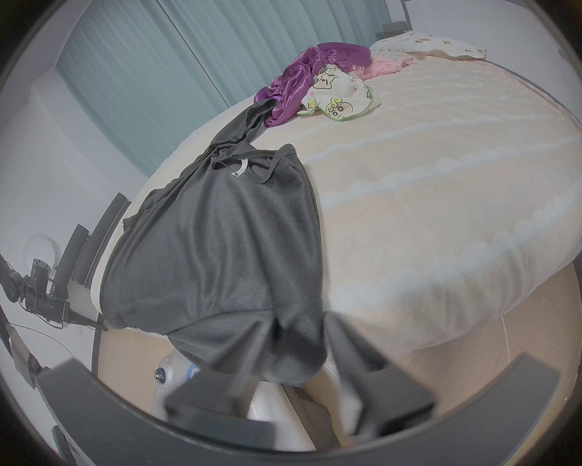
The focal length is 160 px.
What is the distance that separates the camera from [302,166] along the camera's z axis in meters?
0.163

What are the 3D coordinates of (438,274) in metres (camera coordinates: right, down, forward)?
(0.087, 0.025, 0.074)

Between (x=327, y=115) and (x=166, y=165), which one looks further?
(x=166, y=165)

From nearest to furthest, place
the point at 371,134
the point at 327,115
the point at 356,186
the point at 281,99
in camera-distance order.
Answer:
the point at 356,186 → the point at 371,134 → the point at 327,115 → the point at 281,99

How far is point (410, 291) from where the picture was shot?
7.9cm

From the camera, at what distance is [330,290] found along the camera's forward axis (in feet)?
0.323

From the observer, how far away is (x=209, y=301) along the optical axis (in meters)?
0.154

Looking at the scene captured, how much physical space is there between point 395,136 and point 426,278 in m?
0.153

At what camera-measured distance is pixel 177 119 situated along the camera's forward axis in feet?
4.282

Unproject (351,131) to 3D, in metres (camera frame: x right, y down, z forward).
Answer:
(0.077, -0.129, 0.180)

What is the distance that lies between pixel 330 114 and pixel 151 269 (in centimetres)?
39.1

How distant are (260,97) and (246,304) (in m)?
0.474

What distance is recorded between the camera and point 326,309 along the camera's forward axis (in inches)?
3.95

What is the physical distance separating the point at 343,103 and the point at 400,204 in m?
0.208

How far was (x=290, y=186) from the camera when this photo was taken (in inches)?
5.82

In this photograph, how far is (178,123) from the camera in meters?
1.341

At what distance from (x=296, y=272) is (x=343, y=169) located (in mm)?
105

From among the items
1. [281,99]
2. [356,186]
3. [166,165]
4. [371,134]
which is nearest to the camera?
[356,186]

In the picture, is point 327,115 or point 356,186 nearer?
point 356,186

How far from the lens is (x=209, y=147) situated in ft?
0.970

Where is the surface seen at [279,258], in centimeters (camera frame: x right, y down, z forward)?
(-0.8, 1.8, 11.6)

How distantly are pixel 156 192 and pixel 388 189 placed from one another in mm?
540

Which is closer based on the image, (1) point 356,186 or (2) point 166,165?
(1) point 356,186
